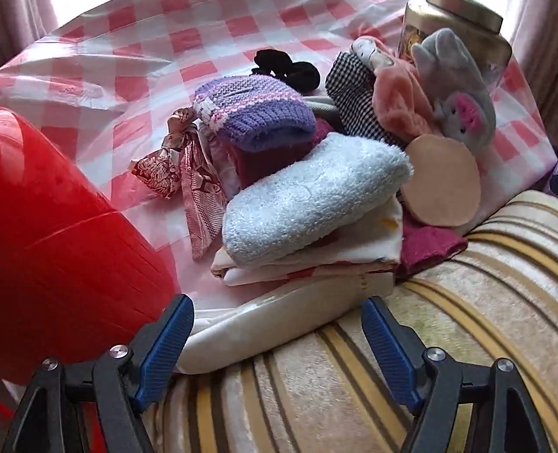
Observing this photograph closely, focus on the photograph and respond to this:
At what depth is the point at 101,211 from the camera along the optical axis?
10.9 centimetres

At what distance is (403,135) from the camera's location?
0.185 meters

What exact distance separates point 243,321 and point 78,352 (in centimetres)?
8.5

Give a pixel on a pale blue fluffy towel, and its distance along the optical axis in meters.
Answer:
(312, 195), 0.124 meters

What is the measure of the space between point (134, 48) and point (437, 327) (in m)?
0.566

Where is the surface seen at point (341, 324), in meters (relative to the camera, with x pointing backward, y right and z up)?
(-0.150, 0.038, -0.059)

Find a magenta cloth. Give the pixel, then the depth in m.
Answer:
[429, 245], 0.173 m

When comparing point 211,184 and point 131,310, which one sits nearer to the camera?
point 131,310

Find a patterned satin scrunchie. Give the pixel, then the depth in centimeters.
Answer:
(184, 169), 21.3 centimeters

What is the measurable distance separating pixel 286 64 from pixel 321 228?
272 mm

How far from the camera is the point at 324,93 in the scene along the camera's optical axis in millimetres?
305

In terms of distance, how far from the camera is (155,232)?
0.208m

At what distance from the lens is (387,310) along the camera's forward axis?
0.099 m

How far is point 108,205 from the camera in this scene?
0.403ft

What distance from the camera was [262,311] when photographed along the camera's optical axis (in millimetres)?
133

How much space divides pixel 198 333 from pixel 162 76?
16.16 inches

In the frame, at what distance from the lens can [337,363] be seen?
0.403ft

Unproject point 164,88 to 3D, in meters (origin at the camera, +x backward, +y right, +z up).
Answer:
(-0.343, -0.174, 0.211)

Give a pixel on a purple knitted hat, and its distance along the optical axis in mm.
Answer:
(255, 111), 167 mm

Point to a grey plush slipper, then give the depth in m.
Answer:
(455, 87), 0.183 m

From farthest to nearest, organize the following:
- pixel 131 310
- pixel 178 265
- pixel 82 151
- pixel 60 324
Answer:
pixel 82 151 → pixel 178 265 → pixel 131 310 → pixel 60 324

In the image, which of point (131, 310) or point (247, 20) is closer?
point (131, 310)

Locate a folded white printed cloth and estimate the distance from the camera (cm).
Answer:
[325, 252], 13.3 cm
